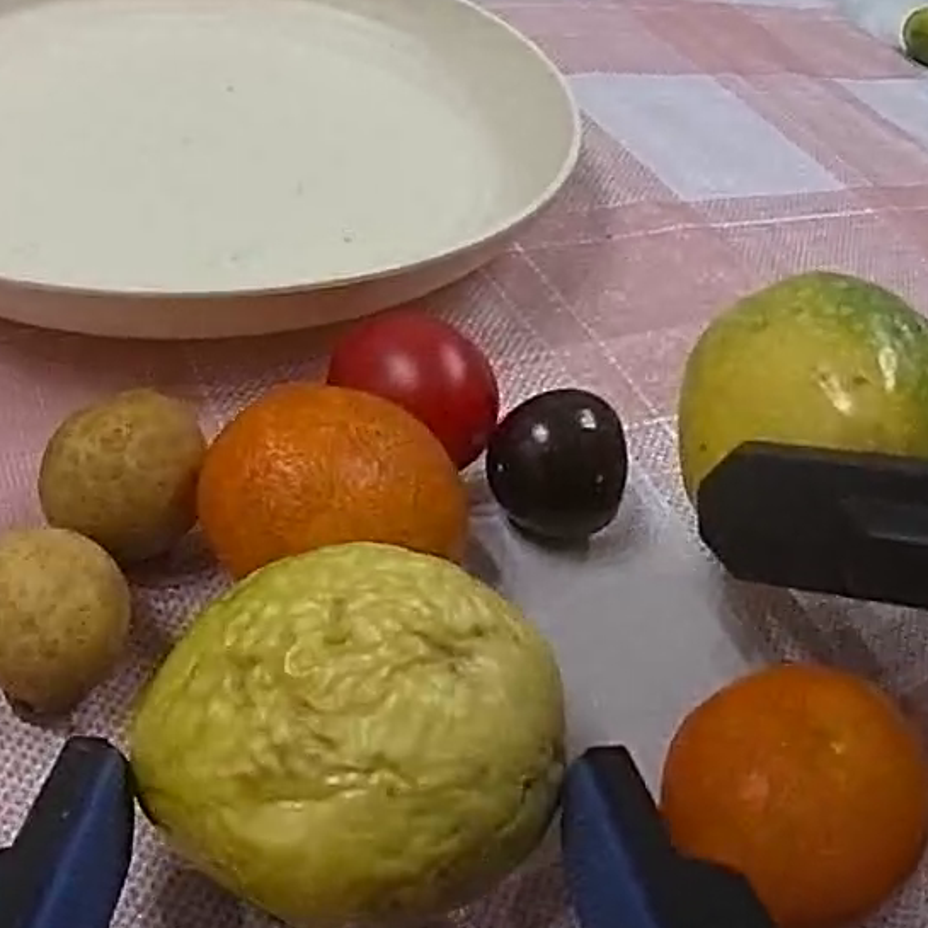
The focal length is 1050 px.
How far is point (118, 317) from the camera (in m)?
0.213
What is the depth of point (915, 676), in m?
0.200
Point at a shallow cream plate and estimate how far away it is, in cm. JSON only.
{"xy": [121, 137], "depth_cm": 29.6}
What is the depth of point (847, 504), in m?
0.137
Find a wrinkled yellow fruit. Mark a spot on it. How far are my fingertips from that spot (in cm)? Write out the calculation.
Where the fingertips would meet: pixel (346, 769), depth ≈ 13.1 cm
Wrinkled yellow fruit: pixel (349, 744), depth ≈ 11.9 cm
Ahead = object depth - fingertip depth = 11.9 - 13.1 = -1.2 cm
Right of the fingertips ≈ 0.0 cm
Down from the fingertips ≈ -0.6 cm
Distance = √(ahead² + right² + down²) = √((-1.2)² + 0.0² + (-0.6)²) = 1.3 cm
